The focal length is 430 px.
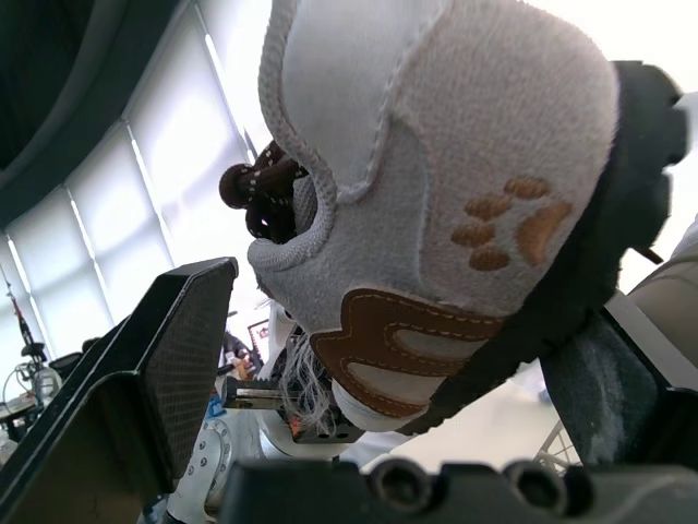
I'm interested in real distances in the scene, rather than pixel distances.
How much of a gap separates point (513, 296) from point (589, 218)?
1.6cm

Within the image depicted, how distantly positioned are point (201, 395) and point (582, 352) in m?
0.070

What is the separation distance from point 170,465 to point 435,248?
5.5 cm

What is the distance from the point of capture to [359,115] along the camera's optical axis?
6.2 cm

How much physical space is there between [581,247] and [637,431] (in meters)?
0.029

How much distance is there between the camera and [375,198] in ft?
0.215

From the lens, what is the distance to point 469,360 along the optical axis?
0.083 metres

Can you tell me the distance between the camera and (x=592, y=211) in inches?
2.47

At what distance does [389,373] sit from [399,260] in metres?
0.032

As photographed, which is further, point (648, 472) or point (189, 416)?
point (189, 416)

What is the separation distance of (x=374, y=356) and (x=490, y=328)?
2.4cm

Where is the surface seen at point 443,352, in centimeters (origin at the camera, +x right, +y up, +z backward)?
(1.8, -1.7, -7.9)

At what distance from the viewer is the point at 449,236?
0.063m

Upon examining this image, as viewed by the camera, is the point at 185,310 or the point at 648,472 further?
the point at 185,310

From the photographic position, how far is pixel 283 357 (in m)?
0.217

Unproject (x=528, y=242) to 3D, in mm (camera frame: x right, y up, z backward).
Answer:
(26, 2, -62)

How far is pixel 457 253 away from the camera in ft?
0.210

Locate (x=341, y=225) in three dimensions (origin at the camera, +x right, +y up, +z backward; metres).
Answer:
(-0.001, 0.006, -0.072)

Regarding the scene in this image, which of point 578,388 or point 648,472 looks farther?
point 578,388

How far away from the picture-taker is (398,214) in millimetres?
64

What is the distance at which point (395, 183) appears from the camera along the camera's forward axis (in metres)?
0.063
